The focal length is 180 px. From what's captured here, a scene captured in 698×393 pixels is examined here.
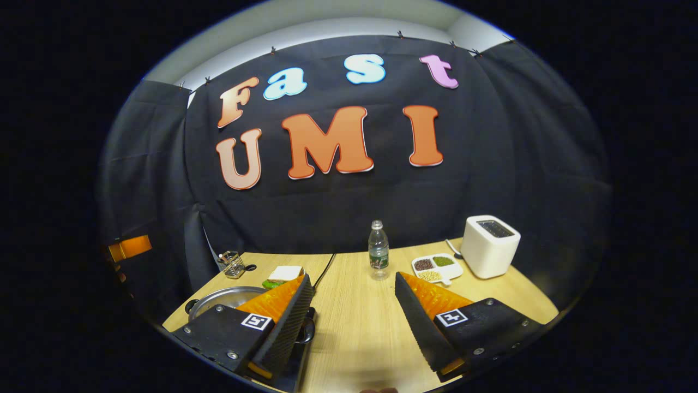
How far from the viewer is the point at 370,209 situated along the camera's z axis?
72.5cm

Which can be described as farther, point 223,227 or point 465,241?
point 223,227

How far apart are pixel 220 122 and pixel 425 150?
97.8cm

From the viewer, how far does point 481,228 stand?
40.7 centimetres

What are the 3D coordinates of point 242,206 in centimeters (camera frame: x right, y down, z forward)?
(-52.8, 3.3, 73.6)

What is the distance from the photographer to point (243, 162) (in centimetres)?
67.9

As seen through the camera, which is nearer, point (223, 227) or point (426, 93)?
point (426, 93)

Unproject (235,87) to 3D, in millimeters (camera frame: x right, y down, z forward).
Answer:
(-585, -655, 552)

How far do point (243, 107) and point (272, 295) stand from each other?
2.963 ft

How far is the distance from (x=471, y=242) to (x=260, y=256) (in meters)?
0.820

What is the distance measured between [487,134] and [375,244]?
0.808 meters

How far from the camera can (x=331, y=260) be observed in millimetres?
640

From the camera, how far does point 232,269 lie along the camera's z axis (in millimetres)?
467

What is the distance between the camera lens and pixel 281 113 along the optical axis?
0.638 meters

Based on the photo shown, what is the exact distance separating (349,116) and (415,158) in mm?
332

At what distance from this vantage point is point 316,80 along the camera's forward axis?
1.969 ft

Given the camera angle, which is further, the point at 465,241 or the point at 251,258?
the point at 251,258

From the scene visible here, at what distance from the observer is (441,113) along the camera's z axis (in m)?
0.607

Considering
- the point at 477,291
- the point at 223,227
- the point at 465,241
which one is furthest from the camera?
the point at 223,227

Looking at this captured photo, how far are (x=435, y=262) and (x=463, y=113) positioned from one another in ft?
2.444

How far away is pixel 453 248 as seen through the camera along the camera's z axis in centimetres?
56.3

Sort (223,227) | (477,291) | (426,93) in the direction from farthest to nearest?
(223,227) → (426,93) → (477,291)

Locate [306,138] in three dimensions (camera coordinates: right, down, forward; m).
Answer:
(-0.178, -0.285, 0.655)
